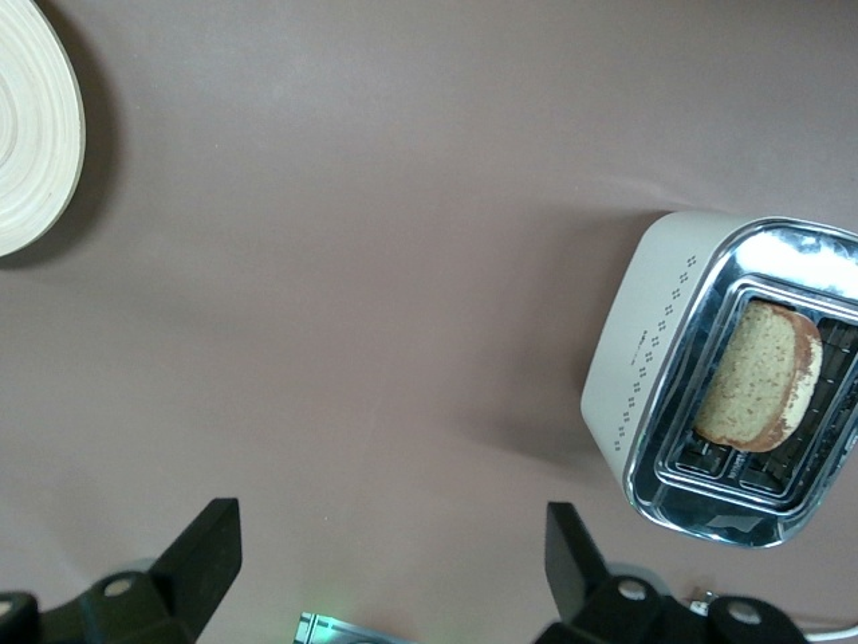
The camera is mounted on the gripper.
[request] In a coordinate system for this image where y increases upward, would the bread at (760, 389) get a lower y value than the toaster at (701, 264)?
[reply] yes
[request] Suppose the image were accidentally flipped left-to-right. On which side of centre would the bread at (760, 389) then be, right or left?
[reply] left
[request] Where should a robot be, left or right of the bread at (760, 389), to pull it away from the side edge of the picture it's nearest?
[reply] left
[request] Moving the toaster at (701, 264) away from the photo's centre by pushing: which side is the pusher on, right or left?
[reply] left
